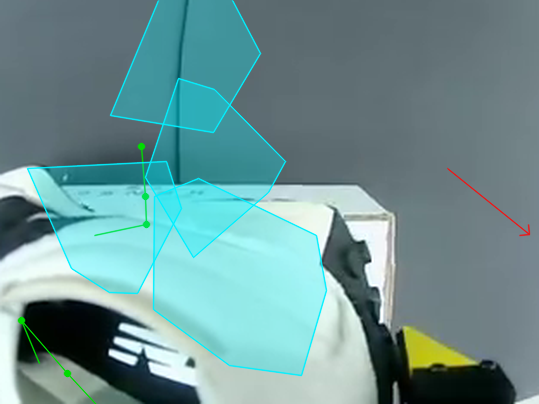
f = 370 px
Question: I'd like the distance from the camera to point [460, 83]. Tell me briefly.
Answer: Around 29.4 centimeters.

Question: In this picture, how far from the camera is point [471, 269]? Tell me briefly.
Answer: Roughly 33.3 centimeters.

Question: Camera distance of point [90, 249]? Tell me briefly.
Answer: The camera is 8.4 centimeters from point [90, 249].

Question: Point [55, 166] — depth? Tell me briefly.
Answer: Maybe 32.5 centimeters.

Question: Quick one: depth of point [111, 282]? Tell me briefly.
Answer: Approximately 7.8 centimeters.

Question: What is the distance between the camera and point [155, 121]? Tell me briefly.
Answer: Around 31.3 centimeters.

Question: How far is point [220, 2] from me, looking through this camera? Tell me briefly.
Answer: Maybe 28.9 centimeters.

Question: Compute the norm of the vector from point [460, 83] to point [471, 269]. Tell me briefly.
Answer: Roughly 19.4 centimeters in a straight line.

